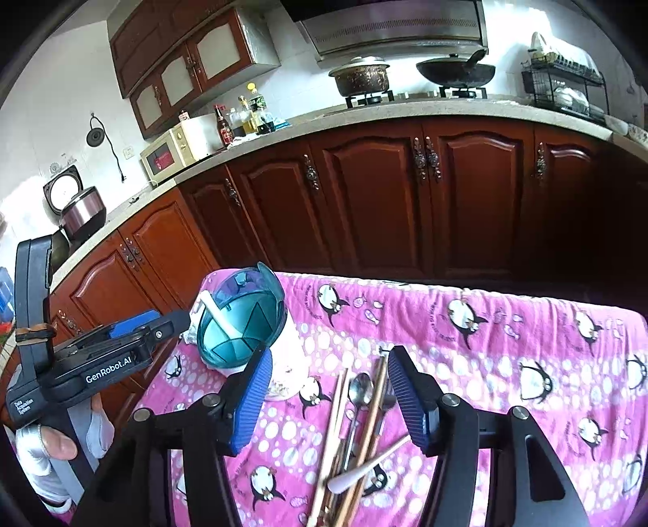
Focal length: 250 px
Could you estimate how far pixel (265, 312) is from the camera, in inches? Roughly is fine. 12 in or so.
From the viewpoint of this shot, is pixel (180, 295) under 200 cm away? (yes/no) Yes
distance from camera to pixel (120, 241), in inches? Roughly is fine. Pixel (120, 241) sits about 33 in away.
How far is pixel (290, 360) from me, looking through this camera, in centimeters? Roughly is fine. The depth is 28 cm.
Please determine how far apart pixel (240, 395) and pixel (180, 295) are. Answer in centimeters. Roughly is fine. Roughly 133 cm in a straight line.
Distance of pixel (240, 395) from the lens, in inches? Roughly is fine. It's 3 in away.
